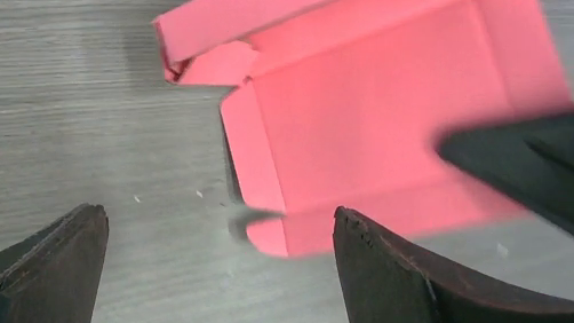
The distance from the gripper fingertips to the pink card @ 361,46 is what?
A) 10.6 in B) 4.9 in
B

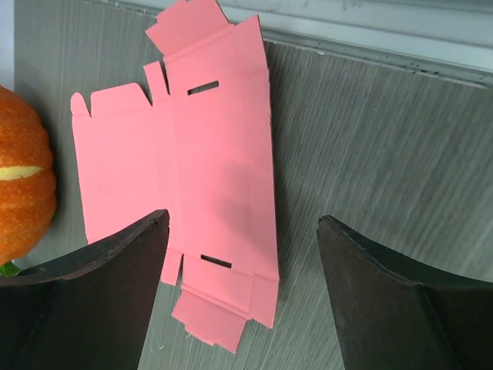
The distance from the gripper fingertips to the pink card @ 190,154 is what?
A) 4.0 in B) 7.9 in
A

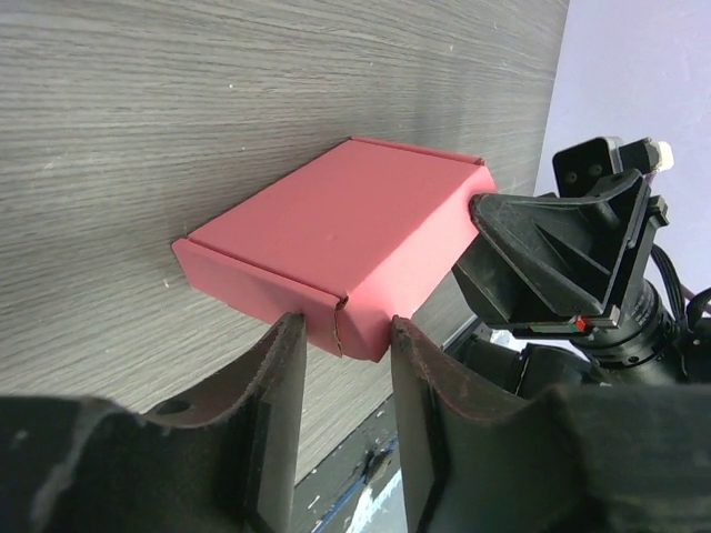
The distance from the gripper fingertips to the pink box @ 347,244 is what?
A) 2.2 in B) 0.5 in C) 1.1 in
C

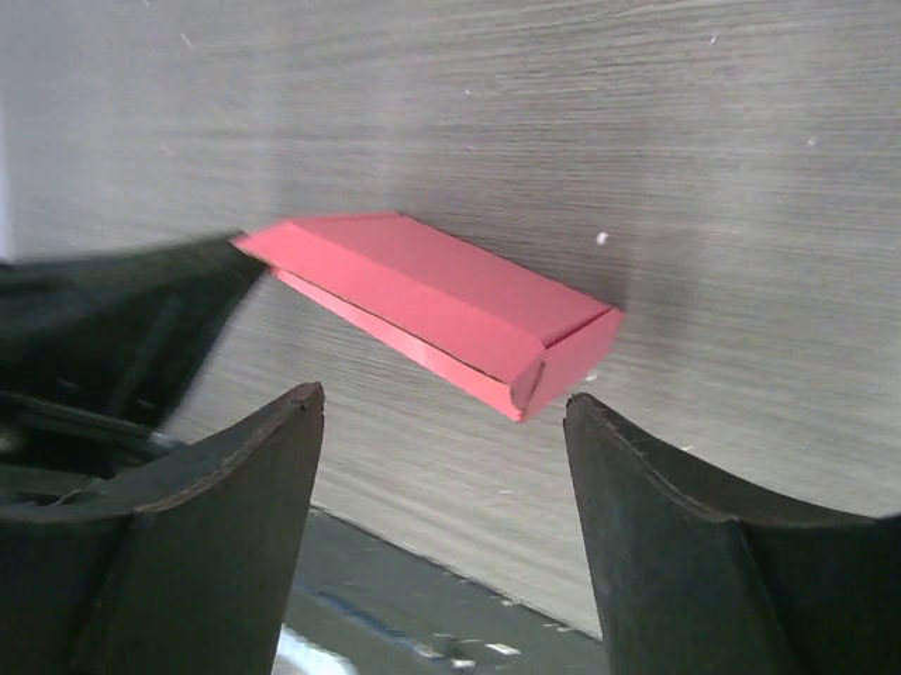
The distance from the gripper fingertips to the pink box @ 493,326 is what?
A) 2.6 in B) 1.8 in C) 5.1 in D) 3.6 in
B

